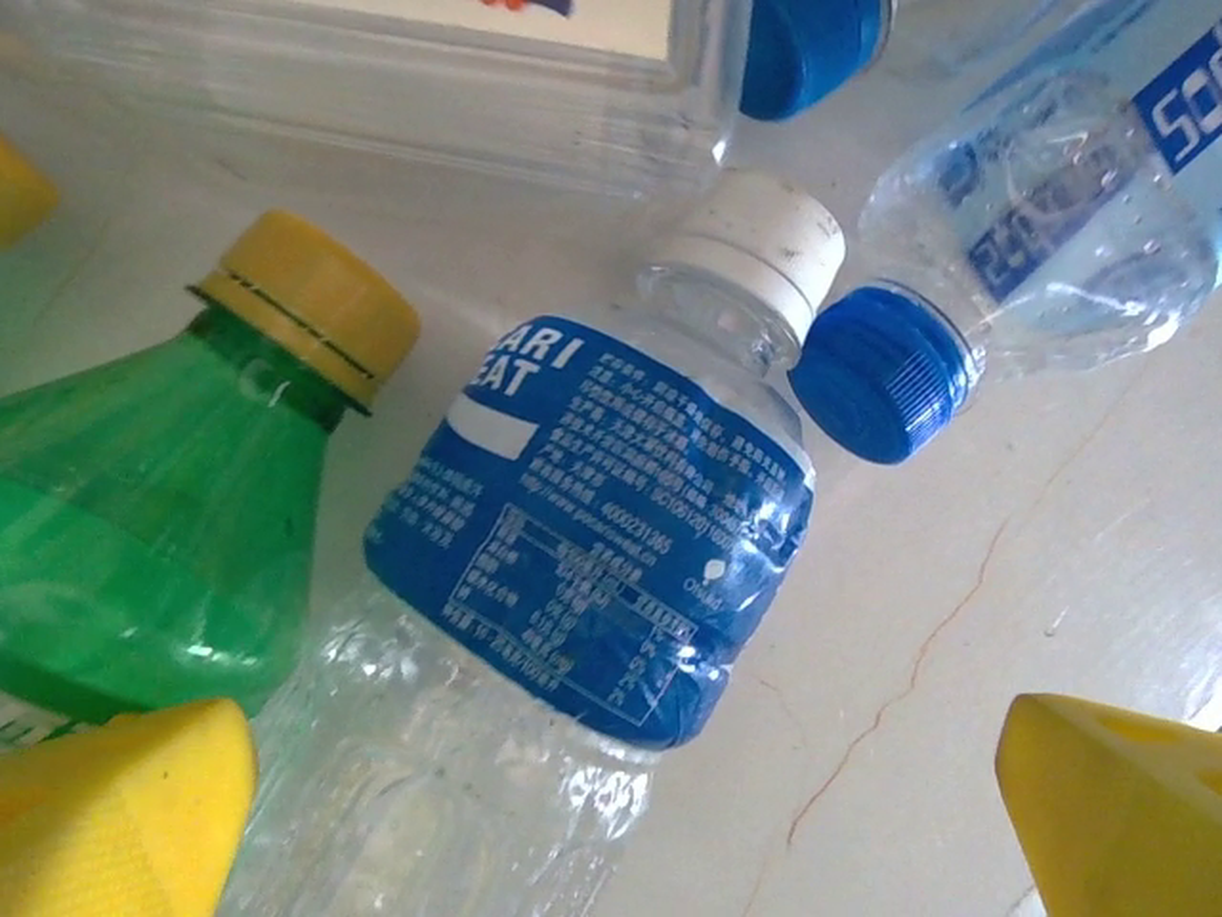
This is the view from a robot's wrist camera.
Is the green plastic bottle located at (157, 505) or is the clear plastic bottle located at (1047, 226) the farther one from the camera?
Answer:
the clear plastic bottle
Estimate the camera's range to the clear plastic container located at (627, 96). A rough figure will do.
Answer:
around 0.10 m
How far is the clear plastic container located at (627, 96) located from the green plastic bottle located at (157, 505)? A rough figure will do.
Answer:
around 0.08 m
